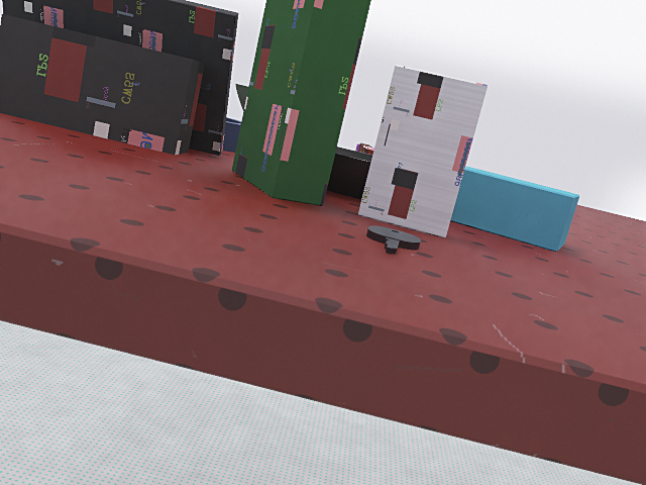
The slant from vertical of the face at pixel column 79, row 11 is 22°.
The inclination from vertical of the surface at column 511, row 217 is 0°.
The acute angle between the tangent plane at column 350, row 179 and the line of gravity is 39°.
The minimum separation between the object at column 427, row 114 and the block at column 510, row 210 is 6.4 cm.
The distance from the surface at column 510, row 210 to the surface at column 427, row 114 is 10.7 cm.
